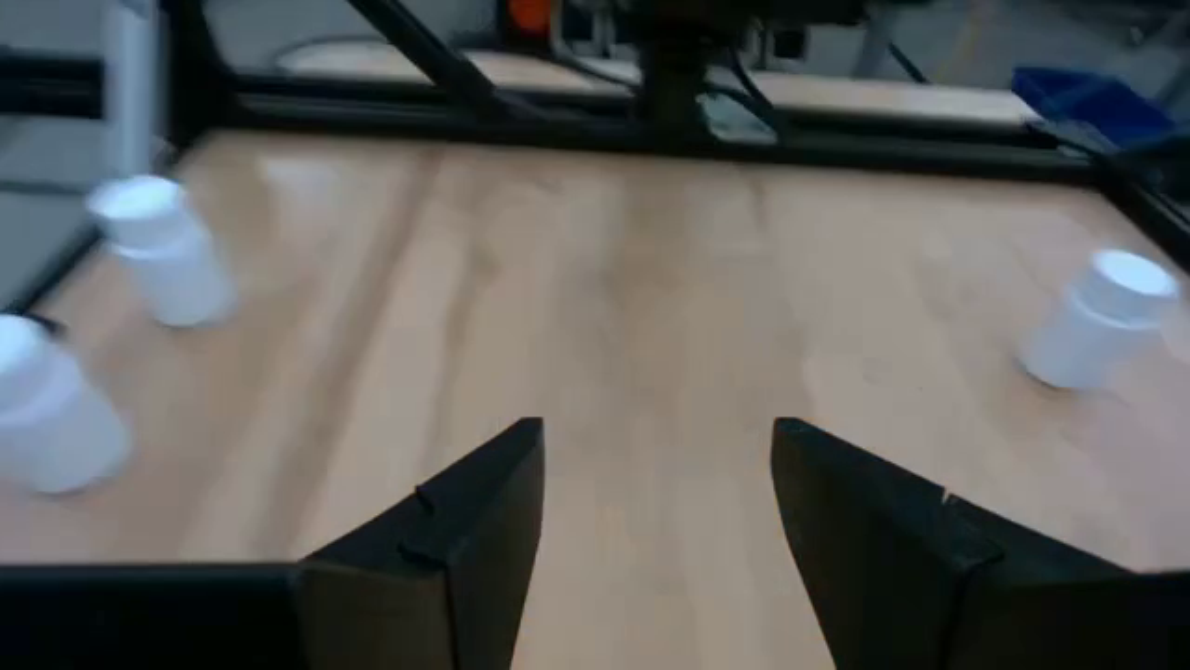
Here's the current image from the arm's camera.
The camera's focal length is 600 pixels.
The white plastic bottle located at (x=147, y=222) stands 7.0 centimeters high.
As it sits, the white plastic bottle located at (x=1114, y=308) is 6.8 centimeters tall.
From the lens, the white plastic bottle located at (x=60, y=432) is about 23.3 centimeters away.
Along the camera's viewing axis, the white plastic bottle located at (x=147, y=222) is 28.0 centimeters out.
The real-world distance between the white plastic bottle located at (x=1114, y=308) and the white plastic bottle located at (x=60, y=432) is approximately 47.9 centimeters.
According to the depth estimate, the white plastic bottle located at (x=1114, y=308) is 29.9 centimeters from the camera.
